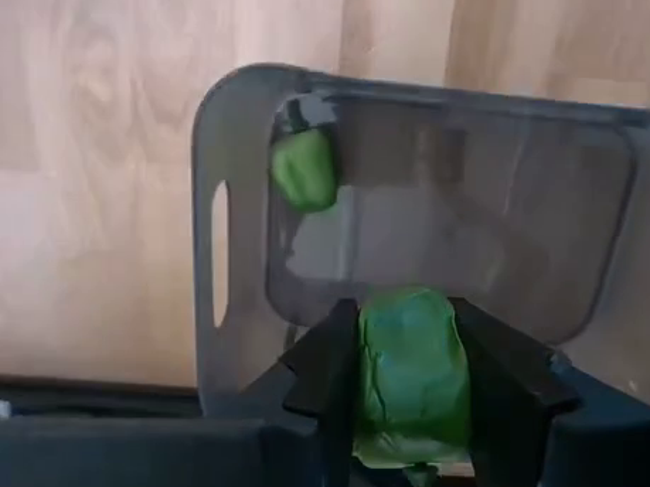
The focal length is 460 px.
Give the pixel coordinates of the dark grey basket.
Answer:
(223, 172)

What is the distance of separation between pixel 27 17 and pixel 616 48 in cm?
25.7

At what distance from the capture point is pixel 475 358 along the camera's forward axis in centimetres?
8.1

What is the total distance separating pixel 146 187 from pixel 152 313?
68 mm

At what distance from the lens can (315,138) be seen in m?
0.195

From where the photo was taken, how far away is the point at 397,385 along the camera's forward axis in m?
0.082

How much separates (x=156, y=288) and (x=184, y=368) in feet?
0.162

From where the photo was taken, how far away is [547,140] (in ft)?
0.685

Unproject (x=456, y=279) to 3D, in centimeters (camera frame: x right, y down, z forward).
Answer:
(6.8, 1.9, 23.3)

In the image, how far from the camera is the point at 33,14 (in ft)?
0.667

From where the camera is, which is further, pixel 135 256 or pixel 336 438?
pixel 135 256

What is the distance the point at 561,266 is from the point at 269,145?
0.159 meters

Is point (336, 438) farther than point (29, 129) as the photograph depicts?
No

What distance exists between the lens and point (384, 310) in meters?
0.091

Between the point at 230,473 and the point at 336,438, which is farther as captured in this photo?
the point at 336,438

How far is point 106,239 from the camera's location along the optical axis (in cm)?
23.5

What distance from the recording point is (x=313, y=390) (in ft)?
0.210

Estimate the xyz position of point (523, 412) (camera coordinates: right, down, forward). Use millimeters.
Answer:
(29, 24, 64)
